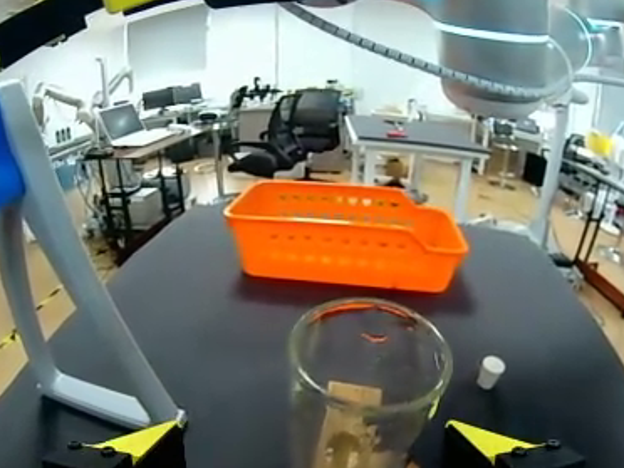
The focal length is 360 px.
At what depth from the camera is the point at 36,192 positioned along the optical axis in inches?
6.06

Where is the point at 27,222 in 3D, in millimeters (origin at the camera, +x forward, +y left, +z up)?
(159, 164, 16)

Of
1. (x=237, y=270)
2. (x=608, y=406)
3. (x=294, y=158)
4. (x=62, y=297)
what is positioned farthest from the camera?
(x=294, y=158)

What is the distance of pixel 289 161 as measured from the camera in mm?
2348

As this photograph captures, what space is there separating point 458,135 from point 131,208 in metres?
2.269

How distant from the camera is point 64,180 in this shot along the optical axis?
12.883 ft

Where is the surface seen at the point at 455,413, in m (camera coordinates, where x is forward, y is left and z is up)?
(0.255, -0.123, -0.147)

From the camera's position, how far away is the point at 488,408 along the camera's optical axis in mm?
257

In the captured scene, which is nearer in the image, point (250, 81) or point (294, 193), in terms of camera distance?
point (294, 193)

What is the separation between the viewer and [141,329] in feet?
1.148

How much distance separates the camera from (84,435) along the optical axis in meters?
0.217

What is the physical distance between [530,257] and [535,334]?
0.234 m

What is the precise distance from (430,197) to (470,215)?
48.0cm

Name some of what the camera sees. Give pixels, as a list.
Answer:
- clear glass test tube [363,379]

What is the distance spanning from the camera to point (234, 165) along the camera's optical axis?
2328mm

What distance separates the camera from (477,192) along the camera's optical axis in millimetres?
3626

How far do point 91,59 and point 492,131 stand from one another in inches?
236.18
